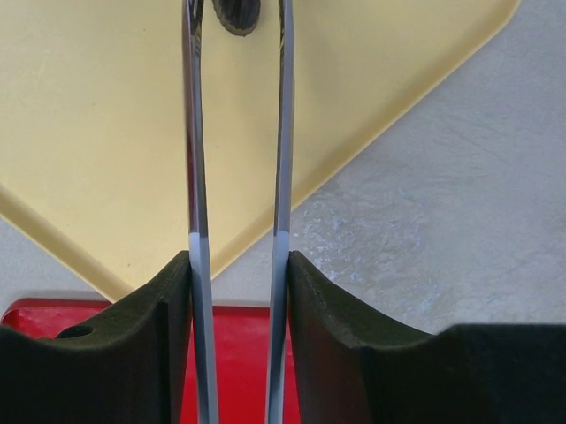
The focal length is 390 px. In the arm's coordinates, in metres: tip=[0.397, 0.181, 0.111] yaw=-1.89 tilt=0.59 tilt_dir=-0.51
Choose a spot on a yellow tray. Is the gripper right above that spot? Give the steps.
Yellow tray: at (25, 88)
Spot straight below the gripper: (222, 196)
Error right in the image: about -0.104 m
Error up in the image: about 0.064 m
Image right, in the arm's axes = (cos(yaw), sin(yaw)) = (cos(-1.89), sin(-1.89)) = (-0.314, -0.949)
Image up, in the arm's axes = (-sin(yaw), cos(yaw)) = (0.949, -0.314)
Move = error right * image right + error up * image up = -0.104 * (-0.314, -0.949) + 0.064 * (0.949, -0.314) = (0.093, 0.079) m
New position = tip + move = (0.397, 0.181) + (0.093, 0.079) = (0.490, 0.260) m
Distance to move = sqrt(0.093^2 + 0.079^2) = 0.122 m
Lined up (within 0.02 m)? 0.122 >= 0.02, so no
